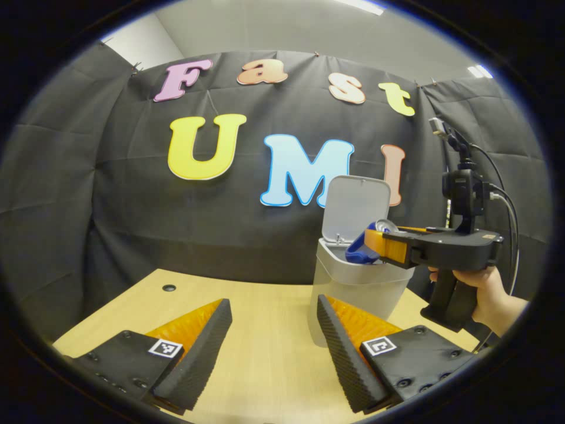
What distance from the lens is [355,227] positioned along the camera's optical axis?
0.549m

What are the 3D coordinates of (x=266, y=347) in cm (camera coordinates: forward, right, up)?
(38.1, -3.4, -41.1)

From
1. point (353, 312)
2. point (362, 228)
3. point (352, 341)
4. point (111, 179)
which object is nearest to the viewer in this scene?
point (352, 341)

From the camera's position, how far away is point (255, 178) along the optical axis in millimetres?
745

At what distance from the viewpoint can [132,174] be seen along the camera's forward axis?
2.285 feet

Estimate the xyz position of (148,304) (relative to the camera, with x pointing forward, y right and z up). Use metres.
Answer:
(0.457, -0.466, -0.366)

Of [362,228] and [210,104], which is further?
[210,104]

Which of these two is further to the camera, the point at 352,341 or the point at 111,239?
the point at 111,239

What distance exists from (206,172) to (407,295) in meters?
1.093

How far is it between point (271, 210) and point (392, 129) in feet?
2.567

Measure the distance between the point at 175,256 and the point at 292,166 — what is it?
71.0cm

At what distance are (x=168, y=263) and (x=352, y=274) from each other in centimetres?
83.5

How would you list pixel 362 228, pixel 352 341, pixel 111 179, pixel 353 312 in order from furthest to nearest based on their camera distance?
pixel 111 179 → pixel 362 228 → pixel 353 312 → pixel 352 341

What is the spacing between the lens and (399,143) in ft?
2.534

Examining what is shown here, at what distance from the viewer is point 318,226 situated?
2.533 ft

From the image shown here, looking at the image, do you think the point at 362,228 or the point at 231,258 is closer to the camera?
the point at 362,228

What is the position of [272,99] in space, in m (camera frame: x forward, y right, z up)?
(0.725, -0.035, 0.588)

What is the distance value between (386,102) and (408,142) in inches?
10.83

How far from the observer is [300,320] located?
52.8 centimetres

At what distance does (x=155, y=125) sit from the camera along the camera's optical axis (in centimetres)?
68.4

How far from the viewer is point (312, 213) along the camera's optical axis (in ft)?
2.511

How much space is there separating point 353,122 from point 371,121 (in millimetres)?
112

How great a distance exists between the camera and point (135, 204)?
71.5 cm
